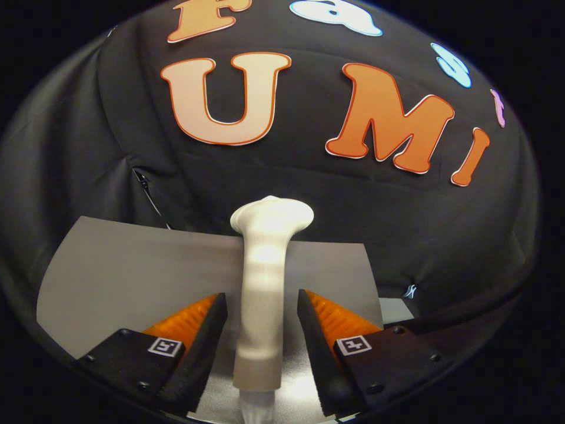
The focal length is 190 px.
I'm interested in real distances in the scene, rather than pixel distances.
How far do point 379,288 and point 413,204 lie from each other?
803mm

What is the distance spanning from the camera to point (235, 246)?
237mm

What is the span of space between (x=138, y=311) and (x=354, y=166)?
1.954ft

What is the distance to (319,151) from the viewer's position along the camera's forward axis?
50.4 centimetres

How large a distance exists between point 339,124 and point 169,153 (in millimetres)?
608

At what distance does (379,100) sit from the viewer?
351 mm

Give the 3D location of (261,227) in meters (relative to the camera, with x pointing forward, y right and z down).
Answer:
(0.198, -0.021, 0.018)

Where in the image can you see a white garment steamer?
(264, 265)

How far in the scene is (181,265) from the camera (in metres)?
0.200

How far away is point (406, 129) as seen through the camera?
15.32 inches

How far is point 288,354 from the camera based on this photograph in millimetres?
134

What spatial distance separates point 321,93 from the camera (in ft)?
1.243

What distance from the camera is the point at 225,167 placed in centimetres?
61.1

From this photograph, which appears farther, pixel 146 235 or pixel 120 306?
pixel 146 235

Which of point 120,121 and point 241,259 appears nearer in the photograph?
point 241,259

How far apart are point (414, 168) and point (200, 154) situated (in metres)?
0.699

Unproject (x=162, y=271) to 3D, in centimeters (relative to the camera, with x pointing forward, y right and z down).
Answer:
(18.8, -14.2, 8.1)

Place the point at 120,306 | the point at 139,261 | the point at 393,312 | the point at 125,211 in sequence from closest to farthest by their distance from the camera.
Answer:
the point at 120,306 → the point at 139,261 → the point at 125,211 → the point at 393,312
